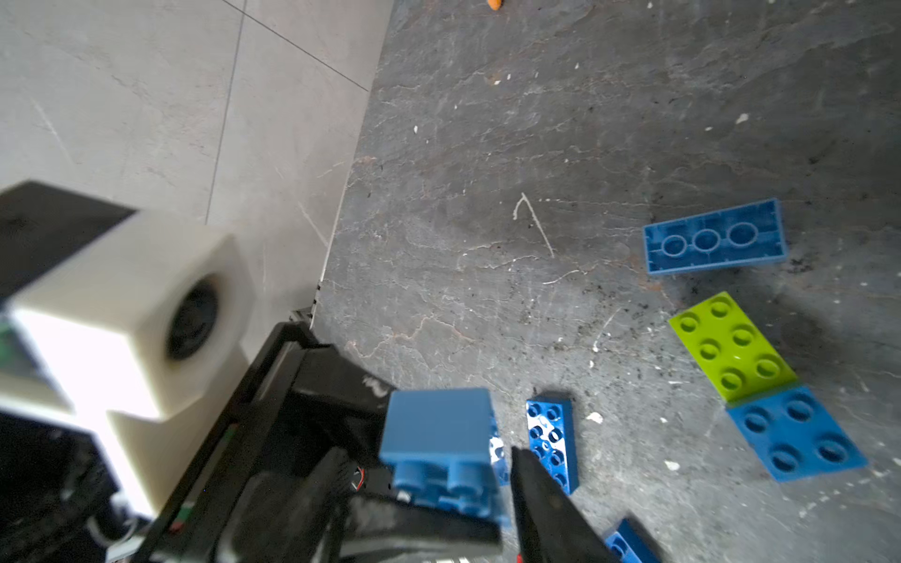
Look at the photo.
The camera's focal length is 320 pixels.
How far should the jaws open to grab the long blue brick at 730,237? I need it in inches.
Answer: About 1.3 in across.
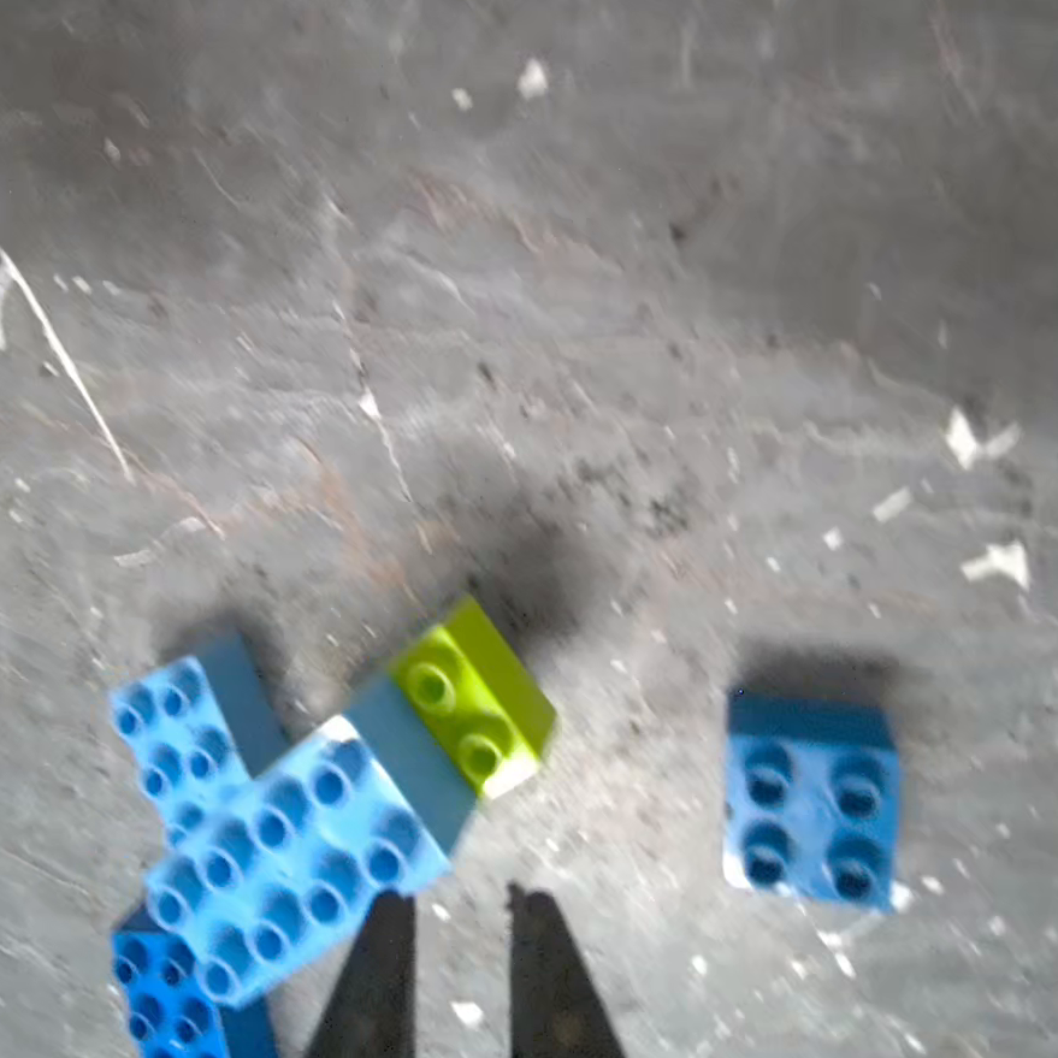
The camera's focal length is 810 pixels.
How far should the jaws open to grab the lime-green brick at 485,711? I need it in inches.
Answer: About 0.9 in across.
